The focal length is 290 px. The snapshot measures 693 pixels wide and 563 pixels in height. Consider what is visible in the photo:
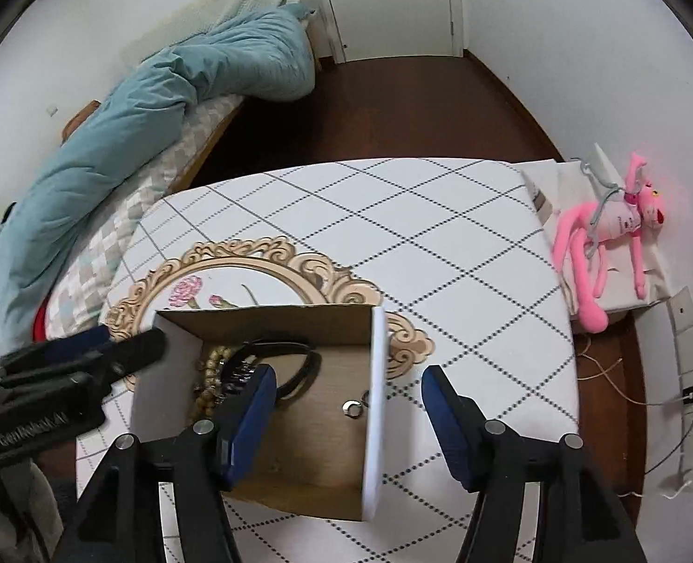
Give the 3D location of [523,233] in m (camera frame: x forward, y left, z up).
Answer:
(0.243, -0.175, 0.050)

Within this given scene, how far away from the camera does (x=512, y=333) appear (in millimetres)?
202

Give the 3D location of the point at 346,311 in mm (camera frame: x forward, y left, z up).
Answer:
(169, 0, -18)

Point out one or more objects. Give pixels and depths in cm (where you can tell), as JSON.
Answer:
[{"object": "open cardboard box", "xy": [378, 399], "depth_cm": 13.5}, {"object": "printed oval floral medallion", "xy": [220, 269], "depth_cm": 29.2}, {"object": "black cord", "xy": [304, 367]}, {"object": "beaded bracelet", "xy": [208, 376]}, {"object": "pink plush toy", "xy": [602, 241]}, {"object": "teal duvet", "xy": [164, 106], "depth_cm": 41.8}]

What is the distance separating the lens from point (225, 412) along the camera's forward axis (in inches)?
3.13

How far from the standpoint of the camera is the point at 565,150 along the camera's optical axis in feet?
2.390

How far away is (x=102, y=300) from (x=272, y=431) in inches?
14.87

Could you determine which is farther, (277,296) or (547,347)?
(277,296)

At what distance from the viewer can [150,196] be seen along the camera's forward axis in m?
0.435

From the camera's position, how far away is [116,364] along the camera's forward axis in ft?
0.317

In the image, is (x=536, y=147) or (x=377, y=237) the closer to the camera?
(x=377, y=237)

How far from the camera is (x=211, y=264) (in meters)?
0.299

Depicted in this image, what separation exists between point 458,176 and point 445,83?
1.486 meters

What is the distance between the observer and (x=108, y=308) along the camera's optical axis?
0.311m

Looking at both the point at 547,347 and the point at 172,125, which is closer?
the point at 547,347

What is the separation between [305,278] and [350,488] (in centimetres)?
18.4

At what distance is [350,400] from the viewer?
201 millimetres

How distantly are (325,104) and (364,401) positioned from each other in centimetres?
153.0
